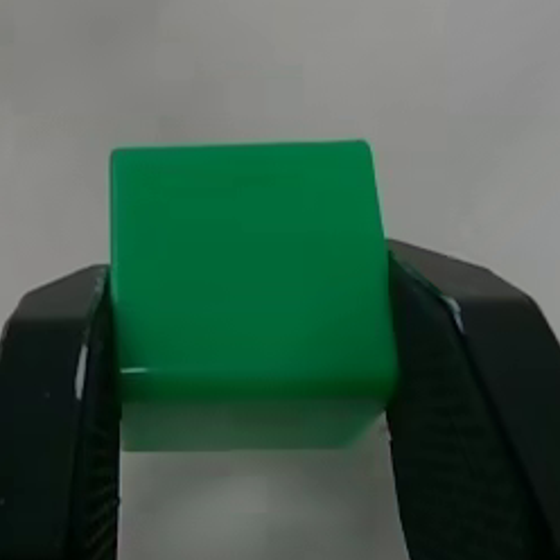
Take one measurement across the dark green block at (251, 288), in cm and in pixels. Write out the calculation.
Actual span ≈ 3.3 cm
Endpoints: (247, 145), (257, 448)
Span in the image = √((257 − 247)² + (448 − 145)²) = 303 px
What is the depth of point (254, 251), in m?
0.089
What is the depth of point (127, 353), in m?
0.084
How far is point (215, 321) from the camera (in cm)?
8.6
